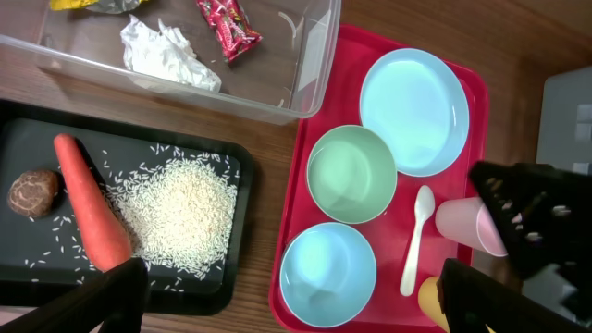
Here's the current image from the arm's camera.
Operator: How much should the hand move in the plane normal to the approach direction to point right at the red wrapper?
(A) left by 6.8 centimetres, down by 6.1 centimetres (B) right by 6.8 centimetres, down by 6.1 centimetres (C) left by 6.8 centimetres, up by 6.1 centimetres (D) right by 6.8 centimetres, up by 6.1 centimetres
Robot: C
Operator: In this wrist-cam shot, is the pale blue bowl located at (327,272) on the left or the right side of the fingers?
(A) right (B) left
Robot: A
Operator: Test item: indicate whether the white spoon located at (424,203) is located left or right of the gripper.
(A) left (B) right
Robot: B
Operator: From the fingertips, how far forward (along the gripper axis) is the carrot?
(A) 16.0 centimetres (B) 60.4 centimetres (C) 8.2 centimetres (D) 31.1 centimetres
Robot: A
Operator: Which way is the carrot from the gripper, left or right?
(A) left (B) right
Robot: A
Operator: What distance is the white spoon from the camera at?
(A) 43.5 centimetres (B) 12.5 centimetres (C) 81.2 centimetres (D) 23.4 centimetres
Robot: A
